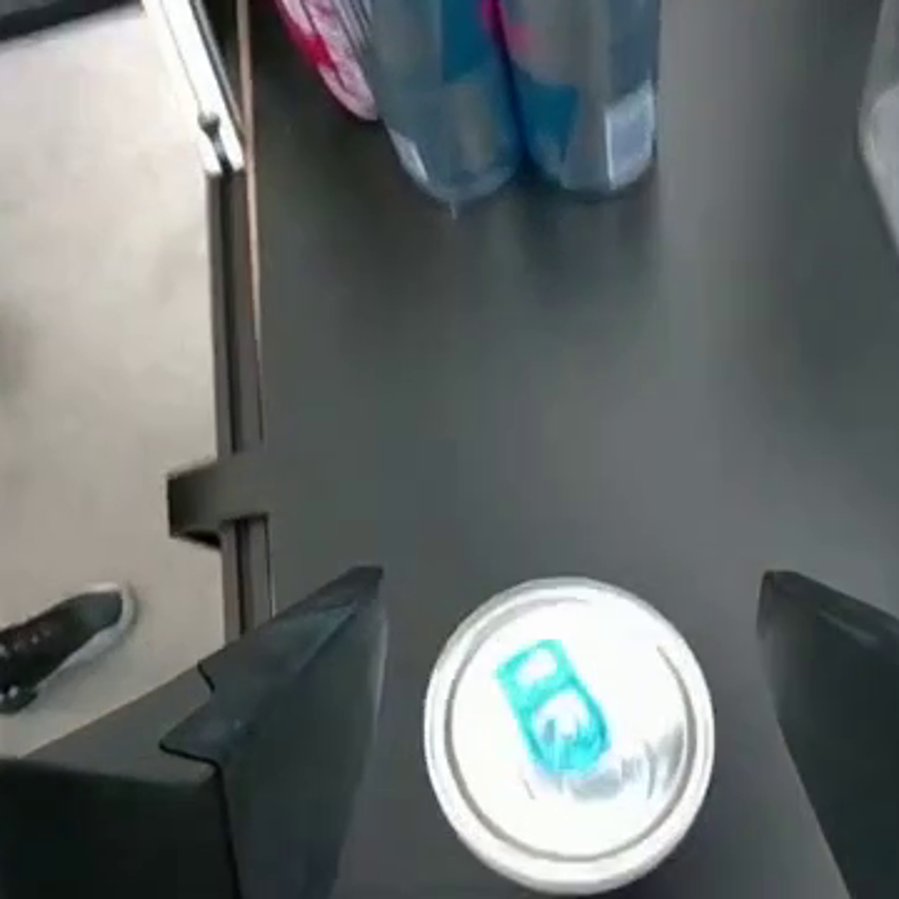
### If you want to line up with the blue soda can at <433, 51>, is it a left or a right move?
Left

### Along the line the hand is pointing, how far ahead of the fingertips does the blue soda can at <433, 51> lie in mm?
201 mm

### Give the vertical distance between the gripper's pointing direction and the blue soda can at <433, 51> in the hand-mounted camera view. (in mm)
Up 87 mm

